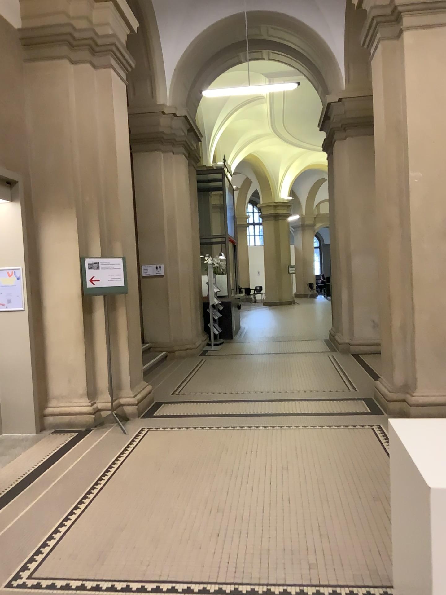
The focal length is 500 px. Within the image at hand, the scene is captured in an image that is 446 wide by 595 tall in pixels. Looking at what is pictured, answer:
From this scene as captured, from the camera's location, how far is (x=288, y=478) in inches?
147

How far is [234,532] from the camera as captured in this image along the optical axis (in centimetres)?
301

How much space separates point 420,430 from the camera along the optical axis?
1.71 m

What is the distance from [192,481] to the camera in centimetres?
377

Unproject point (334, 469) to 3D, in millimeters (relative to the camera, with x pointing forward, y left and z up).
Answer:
(3842, -856, -1345)

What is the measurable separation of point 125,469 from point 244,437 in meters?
1.18

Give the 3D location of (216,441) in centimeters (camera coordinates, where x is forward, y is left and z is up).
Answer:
(459, 7, -135)

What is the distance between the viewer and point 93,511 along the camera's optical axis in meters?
3.35

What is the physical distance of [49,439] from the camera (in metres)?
4.93

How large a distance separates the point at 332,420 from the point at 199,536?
91.5 inches

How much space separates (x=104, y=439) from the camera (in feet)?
15.8

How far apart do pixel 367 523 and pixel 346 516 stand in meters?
0.14

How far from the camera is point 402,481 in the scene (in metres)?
1.61

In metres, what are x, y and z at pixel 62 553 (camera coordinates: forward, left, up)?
(2.85, 0.93, -1.48)

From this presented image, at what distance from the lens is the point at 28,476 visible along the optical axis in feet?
13.0
